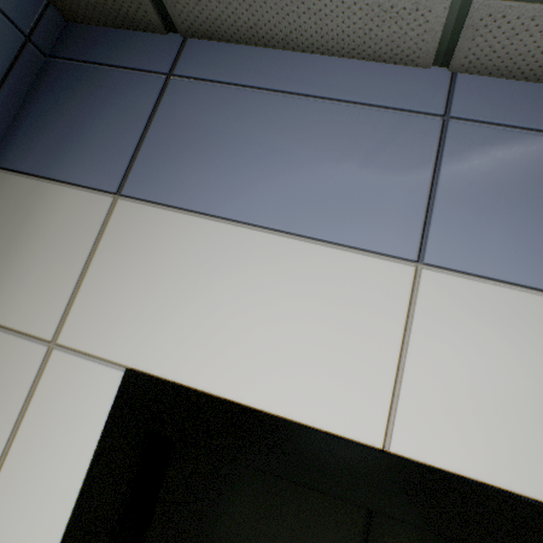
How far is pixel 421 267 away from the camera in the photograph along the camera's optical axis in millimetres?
1088

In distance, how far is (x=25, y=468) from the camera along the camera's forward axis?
1171 mm

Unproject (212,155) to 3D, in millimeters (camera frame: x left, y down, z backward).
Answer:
(197, -400, -1288)

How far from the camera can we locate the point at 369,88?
4.07ft

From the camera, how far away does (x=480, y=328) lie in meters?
1.03

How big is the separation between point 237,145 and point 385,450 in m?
1.00

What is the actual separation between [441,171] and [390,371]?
2.01 ft

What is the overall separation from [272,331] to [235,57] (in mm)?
1000

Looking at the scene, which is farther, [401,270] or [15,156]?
[15,156]

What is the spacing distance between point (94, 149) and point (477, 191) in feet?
4.24

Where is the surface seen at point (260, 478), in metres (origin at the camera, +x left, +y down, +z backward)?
(0.03, 0.57, -1.16)

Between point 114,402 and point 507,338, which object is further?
point 114,402

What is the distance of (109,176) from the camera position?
134 cm

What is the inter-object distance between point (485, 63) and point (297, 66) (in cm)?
62

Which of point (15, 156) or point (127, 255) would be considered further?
point (15, 156)

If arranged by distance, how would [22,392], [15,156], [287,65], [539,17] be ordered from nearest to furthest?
[539,17] → [22,392] → [287,65] → [15,156]

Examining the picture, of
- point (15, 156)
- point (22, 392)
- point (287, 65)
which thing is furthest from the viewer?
point (15, 156)

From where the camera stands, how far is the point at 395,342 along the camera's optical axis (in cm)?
106

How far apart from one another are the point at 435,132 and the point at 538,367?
0.73 m

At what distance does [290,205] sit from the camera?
1.20m

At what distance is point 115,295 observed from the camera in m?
1.24

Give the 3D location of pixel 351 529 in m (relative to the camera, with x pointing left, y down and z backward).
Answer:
(-0.22, 0.67, -1.09)

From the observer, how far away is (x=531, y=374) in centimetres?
99
